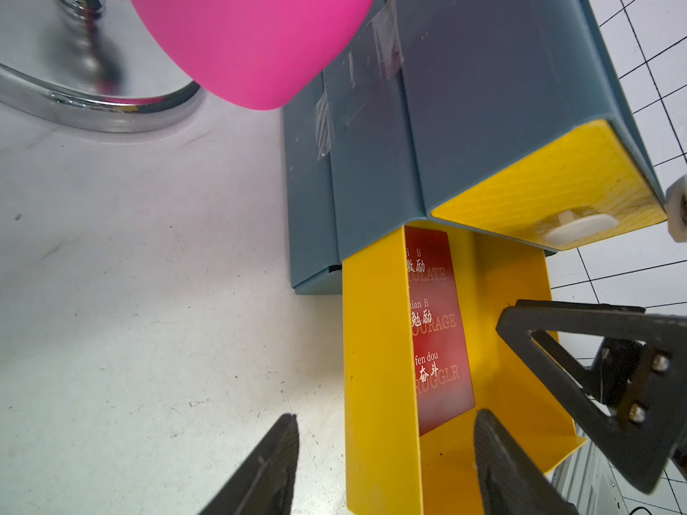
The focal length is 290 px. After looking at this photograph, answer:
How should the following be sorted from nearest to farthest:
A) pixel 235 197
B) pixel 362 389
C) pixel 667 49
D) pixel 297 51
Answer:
pixel 297 51 < pixel 362 389 < pixel 235 197 < pixel 667 49

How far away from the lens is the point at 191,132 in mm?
240

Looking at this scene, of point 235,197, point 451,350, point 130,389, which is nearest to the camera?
point 130,389

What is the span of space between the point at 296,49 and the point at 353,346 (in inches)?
5.32

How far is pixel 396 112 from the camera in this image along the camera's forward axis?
15.3 cm

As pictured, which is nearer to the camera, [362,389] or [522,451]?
[522,451]

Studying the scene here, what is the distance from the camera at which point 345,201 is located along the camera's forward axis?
7.17 inches

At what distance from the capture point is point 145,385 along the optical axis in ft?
0.605

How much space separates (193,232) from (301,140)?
109 mm

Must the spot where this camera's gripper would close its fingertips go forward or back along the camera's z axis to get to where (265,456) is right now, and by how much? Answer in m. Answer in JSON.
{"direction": "back", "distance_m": 0.024}

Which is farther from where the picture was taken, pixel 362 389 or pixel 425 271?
pixel 425 271

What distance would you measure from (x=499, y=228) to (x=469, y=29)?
9.2 cm

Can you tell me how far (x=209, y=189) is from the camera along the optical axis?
236mm

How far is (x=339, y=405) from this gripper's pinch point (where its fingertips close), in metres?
0.166

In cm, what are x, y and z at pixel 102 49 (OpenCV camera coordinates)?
(-15.1, -12.4, 20.4)

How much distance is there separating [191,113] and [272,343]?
0.180 meters

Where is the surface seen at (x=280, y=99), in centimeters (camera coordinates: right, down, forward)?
(-3.0, -7.3, 14.7)

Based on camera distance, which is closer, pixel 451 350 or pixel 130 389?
pixel 130 389

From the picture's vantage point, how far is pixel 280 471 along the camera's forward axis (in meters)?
0.073

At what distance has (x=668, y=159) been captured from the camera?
0.372 m

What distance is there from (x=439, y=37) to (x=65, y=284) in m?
0.231

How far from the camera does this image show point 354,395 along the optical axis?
159 mm

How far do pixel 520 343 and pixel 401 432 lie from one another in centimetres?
7.2

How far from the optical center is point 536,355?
0.131 meters

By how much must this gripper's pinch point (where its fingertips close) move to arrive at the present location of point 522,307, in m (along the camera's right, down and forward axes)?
(0.081, -0.026, 0.045)

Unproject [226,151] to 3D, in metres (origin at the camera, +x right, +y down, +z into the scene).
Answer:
(-0.095, -0.082, 0.252)

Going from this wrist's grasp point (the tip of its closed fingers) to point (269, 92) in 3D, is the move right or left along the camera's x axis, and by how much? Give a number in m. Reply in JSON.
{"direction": "left", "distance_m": 0.045}
